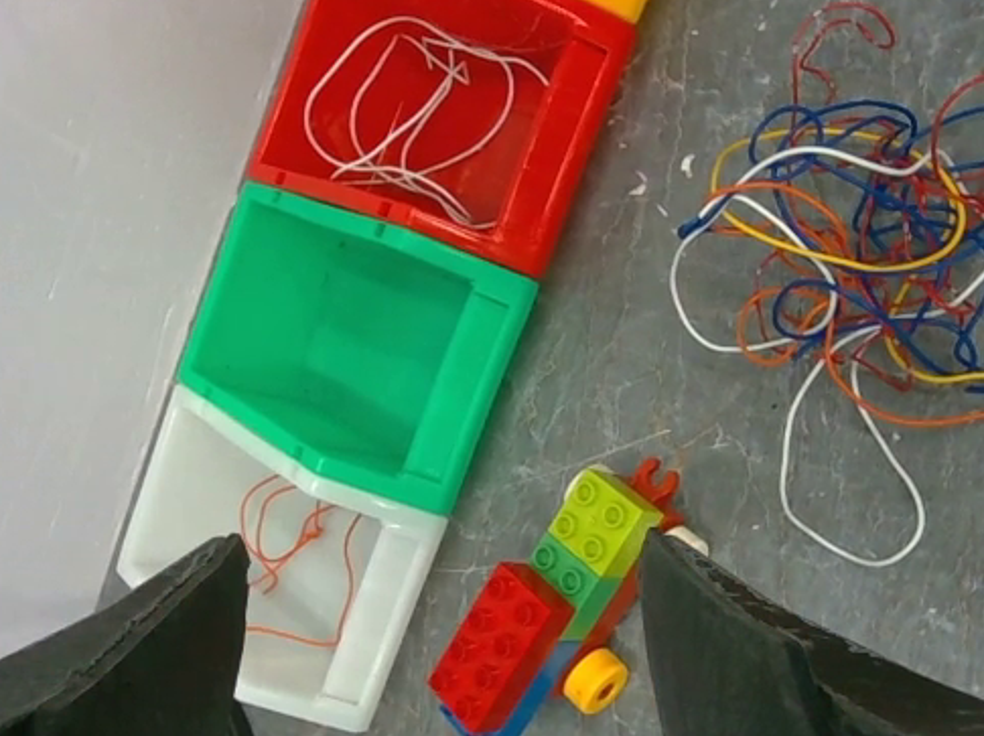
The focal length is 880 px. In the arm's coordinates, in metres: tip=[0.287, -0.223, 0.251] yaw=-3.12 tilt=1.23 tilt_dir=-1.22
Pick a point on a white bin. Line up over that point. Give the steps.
White bin: at (305, 682)
Spot straight below the gripper: (877, 604)
Offset right in the picture ~ -0.265 m
Offset up in the picture ~ -0.031 m
Picture right, in the arm's axes = (cos(yaw), sin(yaw)) = (cos(-3.12), sin(-3.12)) = (-1.000, -0.022)
Picture up, in the arm's axes = (-sin(yaw), cos(yaw)) = (0.022, -1.000)
Move = offset right * picture right + offset up * picture up = -0.265 * (-1.000, -0.022) + (-0.031) * (0.022, -1.000) = (0.264, 0.037) m
Target = tip + move = (0.287, -0.223) + (0.264, 0.037) = (0.551, -0.186) m
Distance to move = sqrt(0.264**2 + 0.037**2) = 0.267 m
Lined up already (within 0.02 m)? 0.267 >= 0.02, so no
